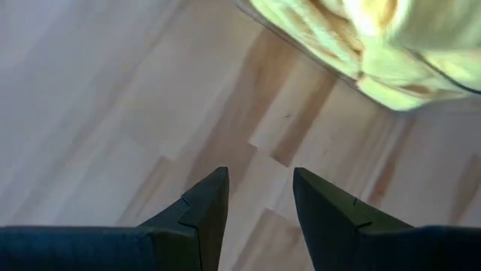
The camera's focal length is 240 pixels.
I can touch the yellow towel at <428, 56> with my fingertips by moving 11.4 centimetres to the right, 5.2 centimetres up and 7.4 centimetres forward.
